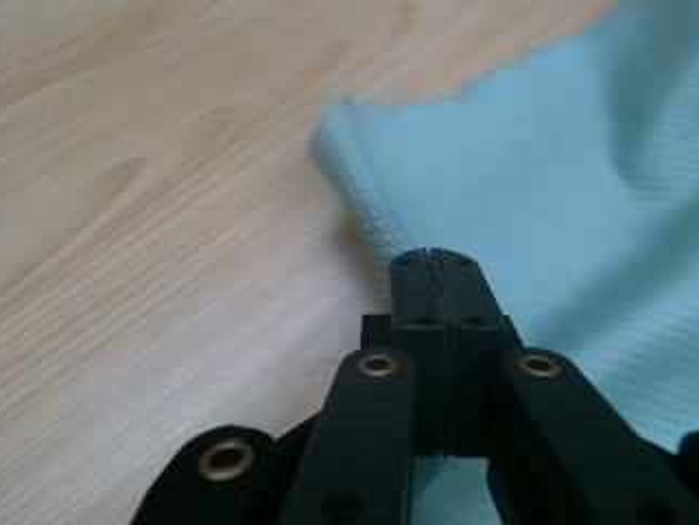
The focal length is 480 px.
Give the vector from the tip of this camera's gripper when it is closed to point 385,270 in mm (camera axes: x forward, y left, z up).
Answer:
(0, 9, 6)

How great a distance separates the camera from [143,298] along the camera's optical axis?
5.31 inches

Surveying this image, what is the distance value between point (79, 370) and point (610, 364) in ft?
0.422

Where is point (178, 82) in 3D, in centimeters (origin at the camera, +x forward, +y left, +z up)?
(17.2, 6.0, 6.4)

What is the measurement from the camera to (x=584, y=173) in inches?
5.47

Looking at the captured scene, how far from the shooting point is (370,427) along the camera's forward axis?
0.058 metres

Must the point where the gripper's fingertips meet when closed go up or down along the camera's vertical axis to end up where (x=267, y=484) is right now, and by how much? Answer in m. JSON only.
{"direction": "down", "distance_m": 0.018}

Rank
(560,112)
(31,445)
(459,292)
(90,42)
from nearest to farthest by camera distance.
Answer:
(459,292) < (31,445) < (560,112) < (90,42)

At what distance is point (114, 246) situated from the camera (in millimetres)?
143

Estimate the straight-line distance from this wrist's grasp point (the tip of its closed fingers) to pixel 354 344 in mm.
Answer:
25

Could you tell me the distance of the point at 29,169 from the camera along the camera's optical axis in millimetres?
157

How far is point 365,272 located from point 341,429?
77 millimetres

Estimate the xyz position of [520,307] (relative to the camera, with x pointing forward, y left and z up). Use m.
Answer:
(0.112, -0.042, -0.011)

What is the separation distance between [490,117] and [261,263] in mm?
89

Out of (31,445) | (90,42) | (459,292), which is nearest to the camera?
(459,292)

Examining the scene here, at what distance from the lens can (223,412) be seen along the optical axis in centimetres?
12.0

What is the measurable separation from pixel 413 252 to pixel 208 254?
0.064m

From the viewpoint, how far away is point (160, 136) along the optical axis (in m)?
0.161

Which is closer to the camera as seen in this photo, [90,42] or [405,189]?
[405,189]

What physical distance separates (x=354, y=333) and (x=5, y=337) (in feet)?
0.306

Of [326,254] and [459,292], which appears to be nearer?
[459,292]

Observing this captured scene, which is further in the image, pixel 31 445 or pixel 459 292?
pixel 31 445

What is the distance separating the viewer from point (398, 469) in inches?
2.01

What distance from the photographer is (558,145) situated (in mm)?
147

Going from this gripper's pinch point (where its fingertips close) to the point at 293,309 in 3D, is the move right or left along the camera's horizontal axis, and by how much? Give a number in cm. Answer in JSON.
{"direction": "left", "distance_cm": 3.3}

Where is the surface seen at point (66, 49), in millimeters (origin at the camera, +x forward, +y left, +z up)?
(182, 104, 79)

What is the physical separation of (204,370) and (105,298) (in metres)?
0.036
